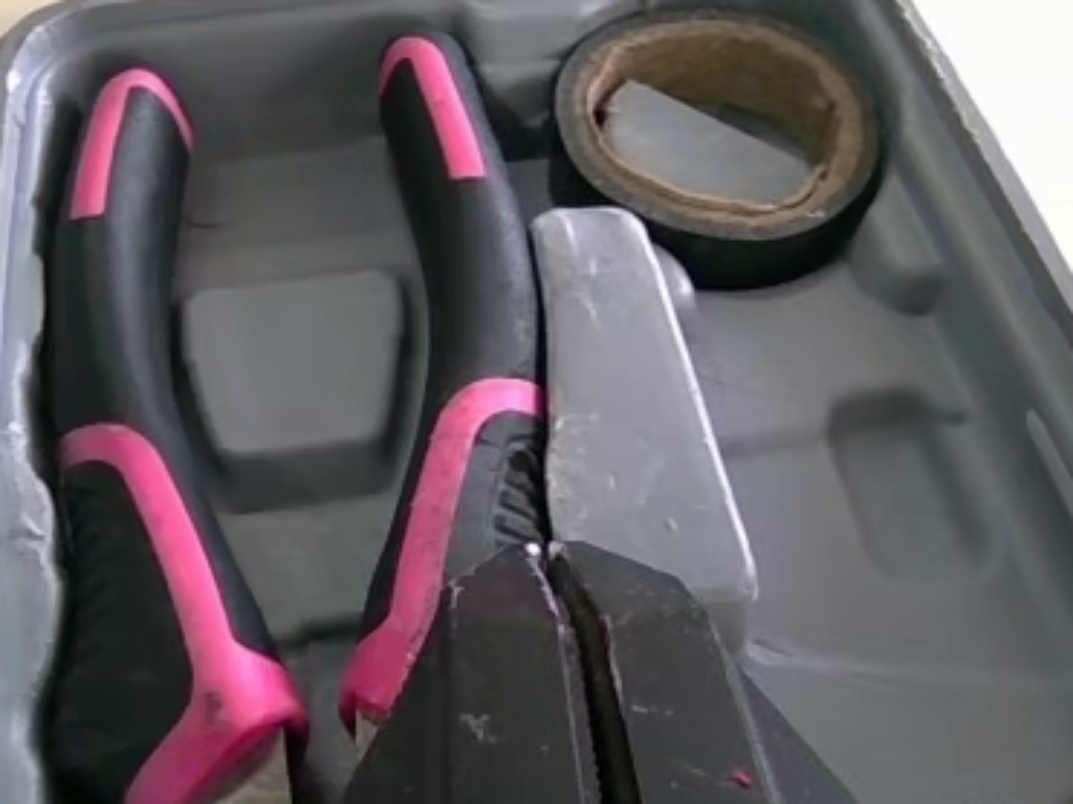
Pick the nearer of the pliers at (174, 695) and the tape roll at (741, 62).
Of the pliers at (174, 695) and the tape roll at (741, 62), the shallower in depth is the pliers.
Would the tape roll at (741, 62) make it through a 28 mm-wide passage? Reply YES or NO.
NO
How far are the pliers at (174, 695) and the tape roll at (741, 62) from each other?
The 3D distance between the pliers at (174, 695) and the tape roll at (741, 62) comes to 11.0 cm.
